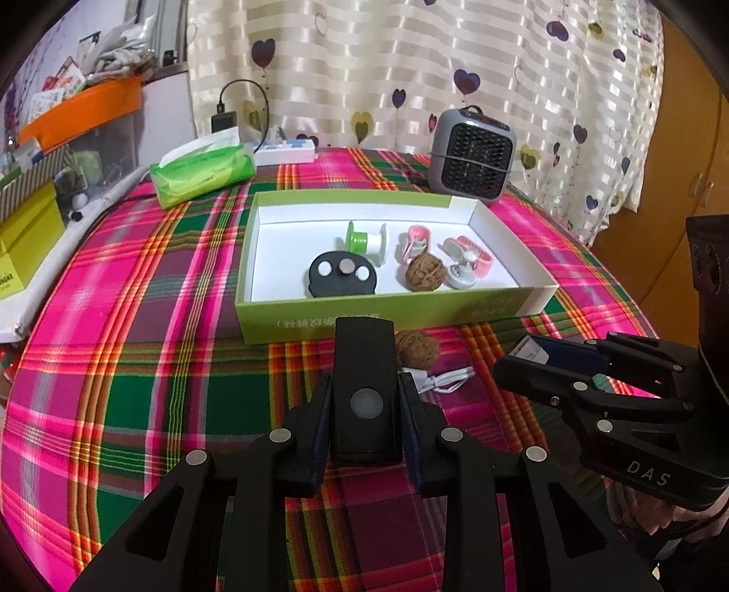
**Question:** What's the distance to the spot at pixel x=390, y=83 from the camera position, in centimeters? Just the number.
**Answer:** 41.7

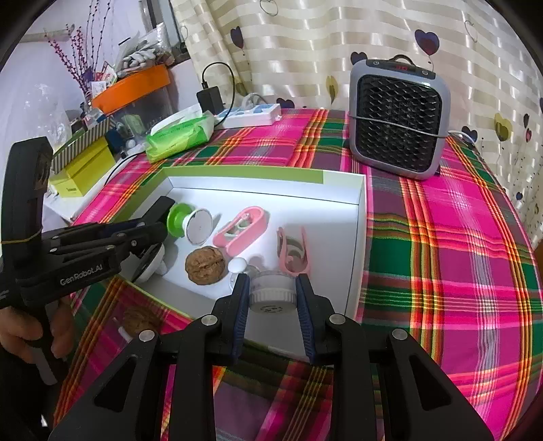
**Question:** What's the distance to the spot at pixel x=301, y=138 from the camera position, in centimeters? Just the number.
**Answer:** 30.7

